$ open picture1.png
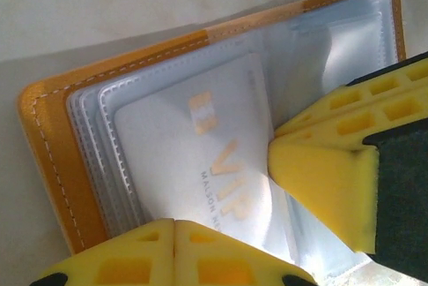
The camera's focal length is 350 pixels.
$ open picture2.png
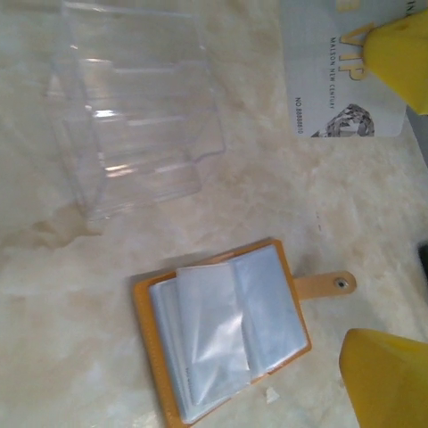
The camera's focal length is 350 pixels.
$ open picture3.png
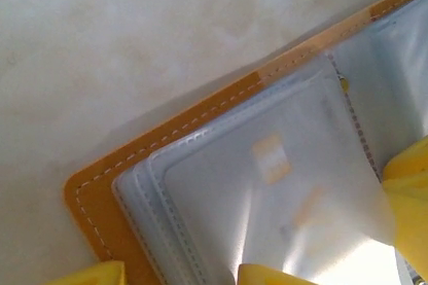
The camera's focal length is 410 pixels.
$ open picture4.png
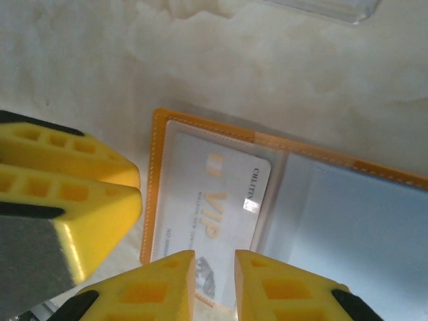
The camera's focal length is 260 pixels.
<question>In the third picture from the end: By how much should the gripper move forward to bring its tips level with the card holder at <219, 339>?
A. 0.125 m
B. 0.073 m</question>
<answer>A. 0.125 m</answer>
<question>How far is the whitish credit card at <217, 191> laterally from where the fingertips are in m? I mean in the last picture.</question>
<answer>Right: 0.001 m.</answer>
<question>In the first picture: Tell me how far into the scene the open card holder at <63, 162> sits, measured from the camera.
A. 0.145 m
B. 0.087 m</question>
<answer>B. 0.087 m</answer>
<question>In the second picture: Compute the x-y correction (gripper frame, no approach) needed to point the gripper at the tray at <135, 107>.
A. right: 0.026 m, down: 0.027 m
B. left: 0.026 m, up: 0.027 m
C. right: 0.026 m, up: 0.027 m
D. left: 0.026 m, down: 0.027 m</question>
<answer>B. left: 0.026 m, up: 0.027 m</answer>
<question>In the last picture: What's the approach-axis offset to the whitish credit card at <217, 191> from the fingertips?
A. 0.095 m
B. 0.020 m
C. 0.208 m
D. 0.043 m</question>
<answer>D. 0.043 m</answer>
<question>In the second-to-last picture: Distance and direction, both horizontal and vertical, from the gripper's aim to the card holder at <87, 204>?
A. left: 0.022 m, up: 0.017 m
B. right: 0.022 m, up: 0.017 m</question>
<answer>A. left: 0.022 m, up: 0.017 m</answer>
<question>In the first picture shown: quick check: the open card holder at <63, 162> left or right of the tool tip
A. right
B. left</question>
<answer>B. left</answer>
